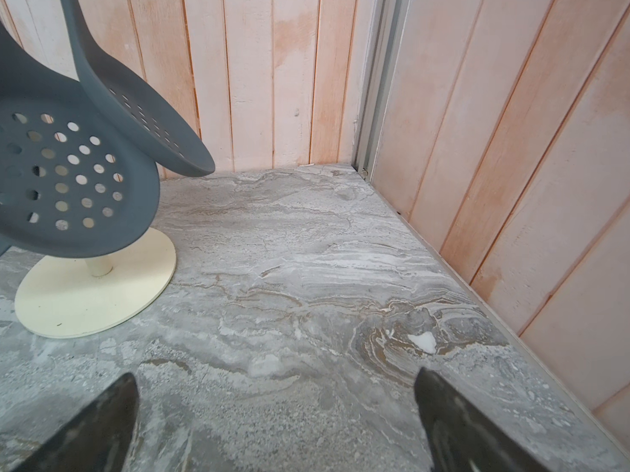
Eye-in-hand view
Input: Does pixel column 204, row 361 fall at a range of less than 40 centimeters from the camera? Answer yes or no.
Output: Yes.
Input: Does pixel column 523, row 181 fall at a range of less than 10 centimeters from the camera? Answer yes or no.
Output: No.
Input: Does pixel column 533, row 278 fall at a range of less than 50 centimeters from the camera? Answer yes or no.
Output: Yes.
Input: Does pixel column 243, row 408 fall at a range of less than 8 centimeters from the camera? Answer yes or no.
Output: No.
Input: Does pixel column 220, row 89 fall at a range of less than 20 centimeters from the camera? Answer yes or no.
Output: No.
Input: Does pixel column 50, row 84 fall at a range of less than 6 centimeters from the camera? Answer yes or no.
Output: No.
